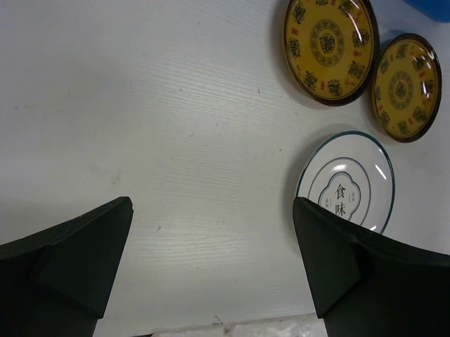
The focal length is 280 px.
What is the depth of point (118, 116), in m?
0.25
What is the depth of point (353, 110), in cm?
36.8
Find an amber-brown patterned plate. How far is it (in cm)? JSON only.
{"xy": [406, 84], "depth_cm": 40.3}
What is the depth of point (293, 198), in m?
0.34
